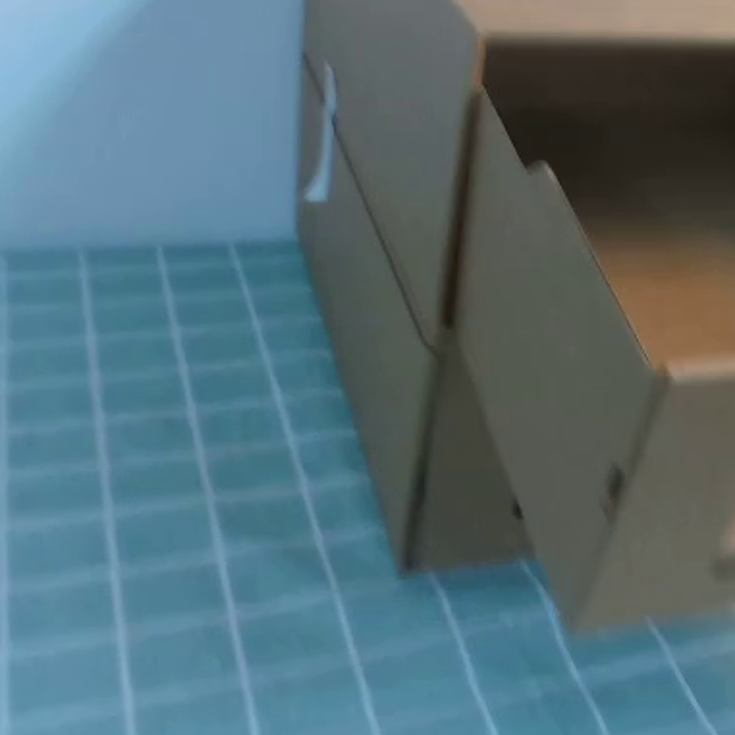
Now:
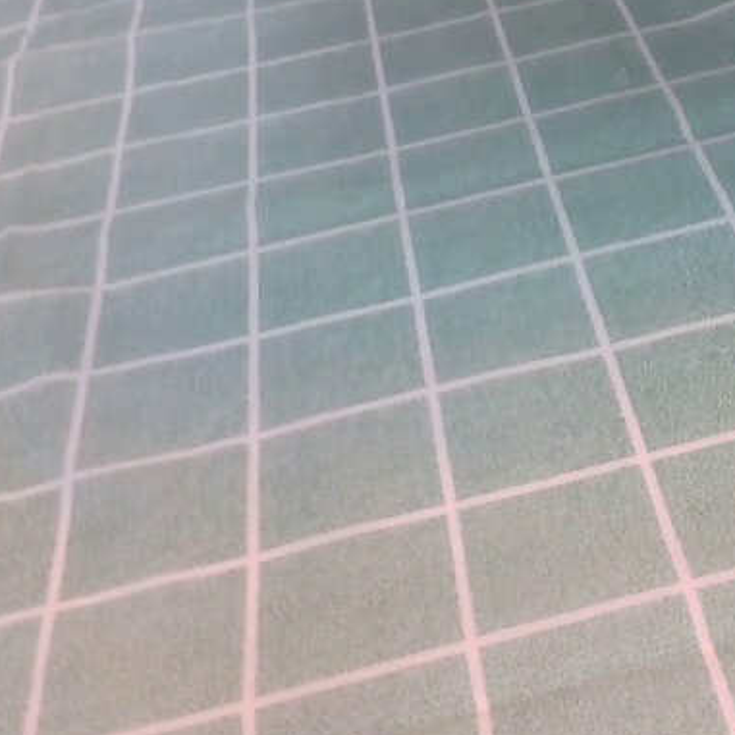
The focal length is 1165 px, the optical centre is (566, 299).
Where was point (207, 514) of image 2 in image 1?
out of view
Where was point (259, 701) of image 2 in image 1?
out of view
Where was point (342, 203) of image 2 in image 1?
out of view
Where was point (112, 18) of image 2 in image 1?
out of view
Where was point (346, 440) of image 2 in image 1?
out of view
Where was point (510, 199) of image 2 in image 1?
out of view
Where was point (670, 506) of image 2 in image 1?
out of view
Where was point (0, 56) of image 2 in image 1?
out of view
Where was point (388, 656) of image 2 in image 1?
out of view
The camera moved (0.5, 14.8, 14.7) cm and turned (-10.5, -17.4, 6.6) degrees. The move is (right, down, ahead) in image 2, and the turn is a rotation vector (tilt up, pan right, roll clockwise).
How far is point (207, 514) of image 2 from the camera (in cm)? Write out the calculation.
In image 1: out of view, so can't triangulate
Estimated depth ≈ 28.9 cm
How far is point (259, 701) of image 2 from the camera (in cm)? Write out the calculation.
In image 1: out of view, so can't triangulate
Estimated depth ≈ 24.9 cm
